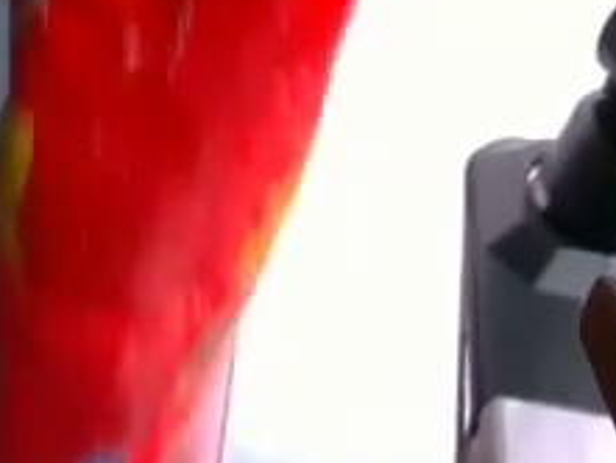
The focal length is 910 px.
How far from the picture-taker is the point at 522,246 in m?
0.578

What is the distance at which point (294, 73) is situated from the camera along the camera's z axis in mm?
105

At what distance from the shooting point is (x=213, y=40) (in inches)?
3.87

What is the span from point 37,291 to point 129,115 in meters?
0.039

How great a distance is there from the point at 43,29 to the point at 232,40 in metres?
0.022

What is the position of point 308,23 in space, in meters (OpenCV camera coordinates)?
(-0.001, -0.021, 0.099)

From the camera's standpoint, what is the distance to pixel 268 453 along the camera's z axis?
1.225 meters

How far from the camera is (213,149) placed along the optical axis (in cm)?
11.0

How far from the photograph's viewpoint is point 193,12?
0.315ft

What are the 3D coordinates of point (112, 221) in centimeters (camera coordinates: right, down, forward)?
(-2.6, -0.1, 11.8)

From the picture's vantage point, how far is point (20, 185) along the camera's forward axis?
0.390 ft

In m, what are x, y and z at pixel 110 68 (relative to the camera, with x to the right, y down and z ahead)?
(-0.022, -0.018, 0.102)

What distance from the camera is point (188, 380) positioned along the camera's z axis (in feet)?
0.524

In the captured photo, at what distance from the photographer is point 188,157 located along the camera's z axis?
110 millimetres
